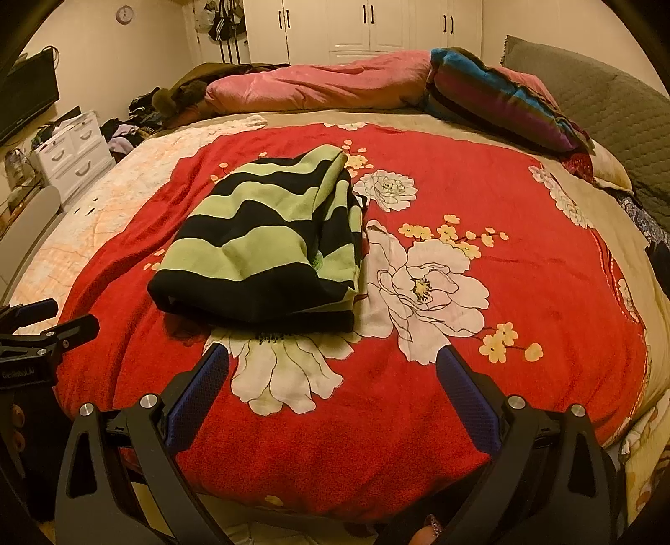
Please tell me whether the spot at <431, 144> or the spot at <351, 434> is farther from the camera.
the spot at <431, 144>

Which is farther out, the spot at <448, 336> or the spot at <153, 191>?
the spot at <153, 191>

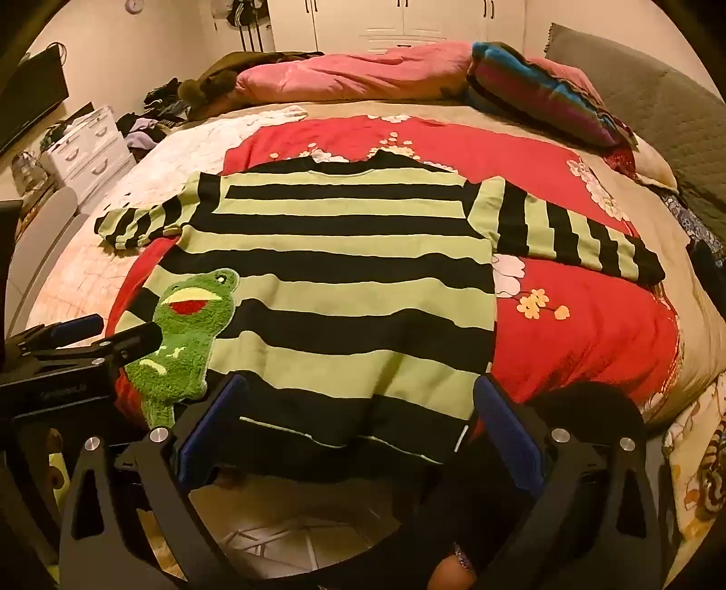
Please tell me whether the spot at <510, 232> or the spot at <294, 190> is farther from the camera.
the spot at <294, 190>

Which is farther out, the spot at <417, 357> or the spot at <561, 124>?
the spot at <561, 124>

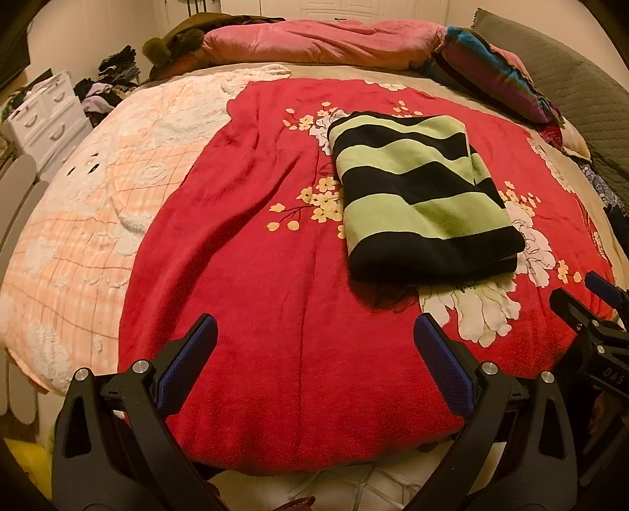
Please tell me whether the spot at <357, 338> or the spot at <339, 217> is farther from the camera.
the spot at <339, 217>

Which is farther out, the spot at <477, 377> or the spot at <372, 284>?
the spot at <372, 284>

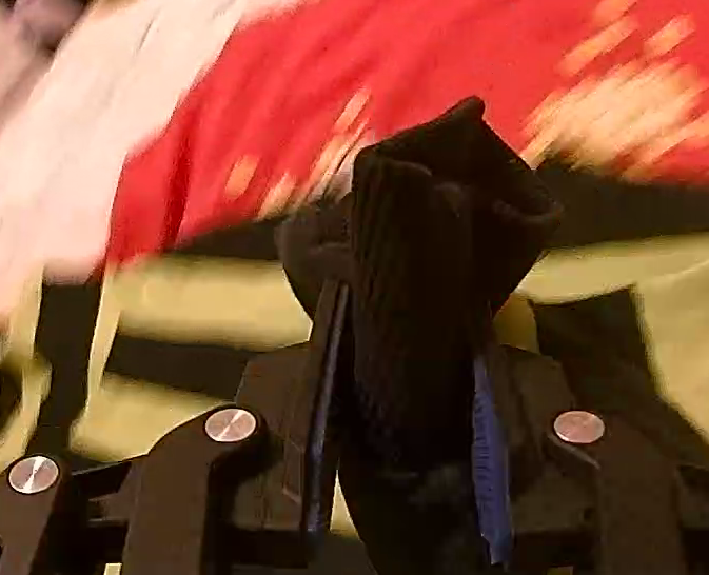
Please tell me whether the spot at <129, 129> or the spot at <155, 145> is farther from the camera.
the spot at <129, 129>

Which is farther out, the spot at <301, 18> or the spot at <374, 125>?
the spot at <301, 18>

